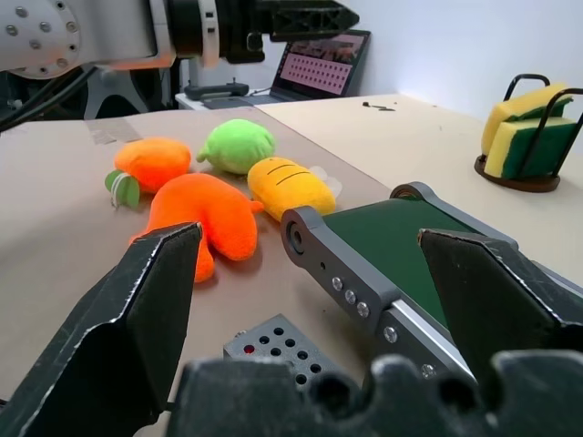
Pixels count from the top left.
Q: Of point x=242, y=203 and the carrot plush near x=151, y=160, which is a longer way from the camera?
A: carrot plush near x=151, y=160
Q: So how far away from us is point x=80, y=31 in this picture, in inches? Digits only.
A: 8.6
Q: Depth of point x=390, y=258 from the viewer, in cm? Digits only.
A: 21.4
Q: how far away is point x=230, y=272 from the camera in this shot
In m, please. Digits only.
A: 0.282
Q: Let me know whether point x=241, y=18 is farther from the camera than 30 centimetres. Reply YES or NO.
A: NO
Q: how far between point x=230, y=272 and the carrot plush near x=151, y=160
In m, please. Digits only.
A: 0.156
